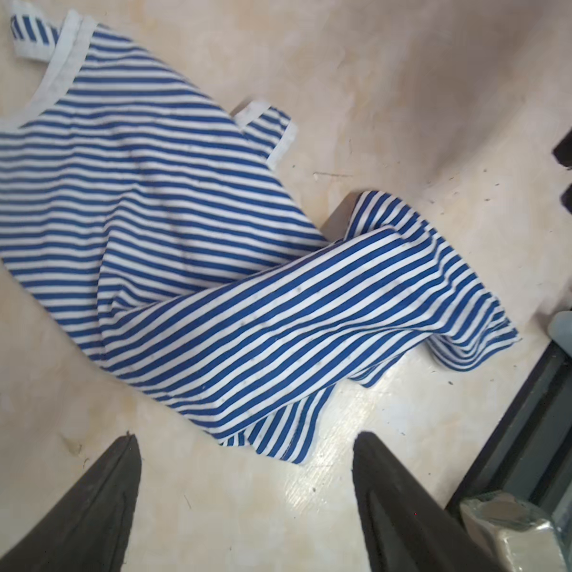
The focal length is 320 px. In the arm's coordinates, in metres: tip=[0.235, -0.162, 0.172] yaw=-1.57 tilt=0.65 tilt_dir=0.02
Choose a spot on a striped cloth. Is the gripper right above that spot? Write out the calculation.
Striped cloth: at (150, 231)
Going straight down, the gripper lands at: (242, 390)
Error right in the image ≈ -0.078 m
Error up in the image ≈ 0.117 m
Image right, in the arm's axes = (cos(yaw), sin(yaw)) = (cos(-1.57), sin(-1.57)) = (0.001, -1.000)
Image up, in the arm's axes = (-sin(yaw), cos(yaw)) = (1.000, 0.001)
Move = error right × image right + error up × image up = -0.078 × (0.001, -1.000) + 0.117 × (1.000, 0.001) = (0.117, 0.078) m
Goal = tip + move = (0.235, -0.162) + (0.117, 0.078) = (0.352, -0.084) m
Length of the move = √(0.117² + 0.078²) = 0.141 m
Lined up (within 0.02 m)? 0.141 ≥ 0.02, so no
